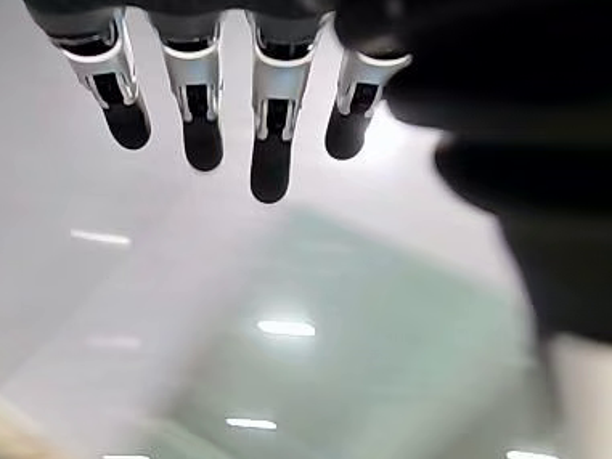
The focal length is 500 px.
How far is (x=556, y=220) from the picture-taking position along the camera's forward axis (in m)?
0.114

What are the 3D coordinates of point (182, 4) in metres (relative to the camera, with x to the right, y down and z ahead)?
(-0.017, -0.030, 0.066)

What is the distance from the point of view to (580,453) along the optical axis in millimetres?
209

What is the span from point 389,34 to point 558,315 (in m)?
0.119

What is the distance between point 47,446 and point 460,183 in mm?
590

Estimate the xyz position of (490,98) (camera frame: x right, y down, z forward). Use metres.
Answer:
(0.022, -0.016, 0.064)

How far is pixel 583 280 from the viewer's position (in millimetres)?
136

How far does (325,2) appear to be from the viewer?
2.41 inches

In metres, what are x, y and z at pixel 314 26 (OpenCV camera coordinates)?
(0.001, -0.035, 0.088)

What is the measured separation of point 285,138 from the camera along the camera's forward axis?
0.496 feet

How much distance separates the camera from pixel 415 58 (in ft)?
0.215

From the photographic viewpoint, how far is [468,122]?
68 millimetres

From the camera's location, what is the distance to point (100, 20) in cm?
8.0

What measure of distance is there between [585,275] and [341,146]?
0.367 ft

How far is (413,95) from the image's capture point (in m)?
0.069
